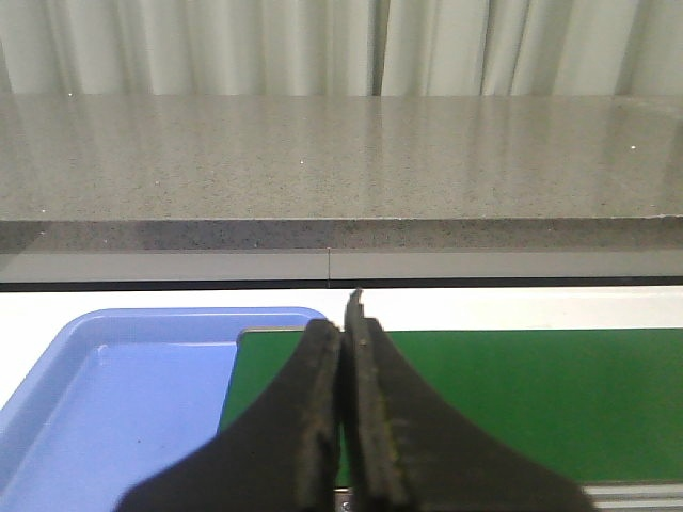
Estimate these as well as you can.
Query: what depth is the spot at [375, 180] at
[A] 33.1 centimeters
[B] 69.7 centimeters
Result: B
Query: what depth is the spot at [329, 408] at
[A] 15.8 centimeters
[B] 8.6 centimeters
Result: B
Query: what depth is the spot at [521, 368] at
[A] 40.9 centimeters
[B] 27.0 centimeters
Result: A
Query: what depth is the spot at [219, 76] at
[A] 113.4 centimeters
[B] 173.7 centimeters
Result: A
Query: what depth is the spot at [486, 64] at
[A] 235.7 centimeters
[B] 113.7 centimeters
[C] 488.3 centimeters
Result: B
